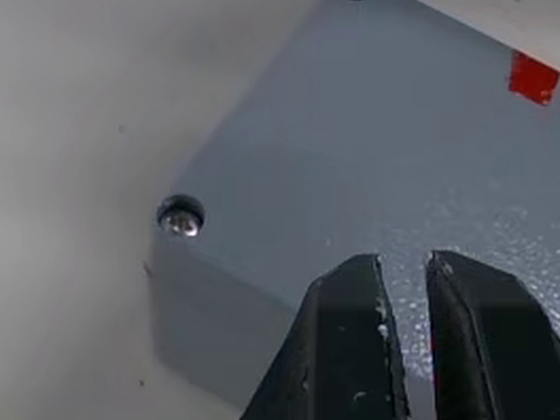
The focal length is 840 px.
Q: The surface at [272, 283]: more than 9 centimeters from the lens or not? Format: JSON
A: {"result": true}
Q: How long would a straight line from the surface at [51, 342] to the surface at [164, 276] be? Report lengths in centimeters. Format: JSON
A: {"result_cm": 4.0}
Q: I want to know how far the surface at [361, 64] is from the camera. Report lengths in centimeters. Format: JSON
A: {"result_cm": 15.5}
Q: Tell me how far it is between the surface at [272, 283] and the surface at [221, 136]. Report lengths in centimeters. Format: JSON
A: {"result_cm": 2.8}
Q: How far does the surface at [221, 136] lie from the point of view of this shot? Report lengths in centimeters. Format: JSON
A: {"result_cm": 14.3}
